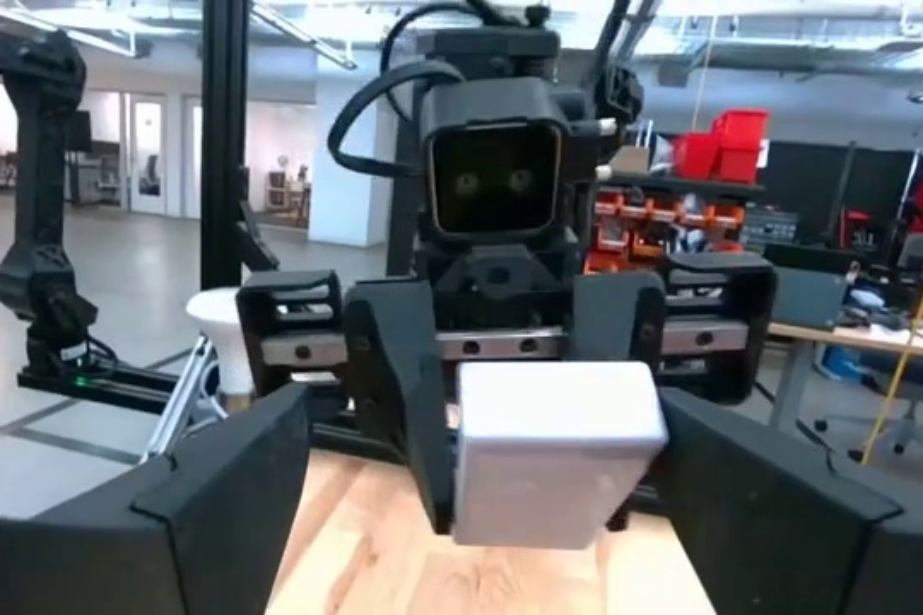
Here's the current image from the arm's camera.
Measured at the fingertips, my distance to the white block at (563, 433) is 0.021 meters.
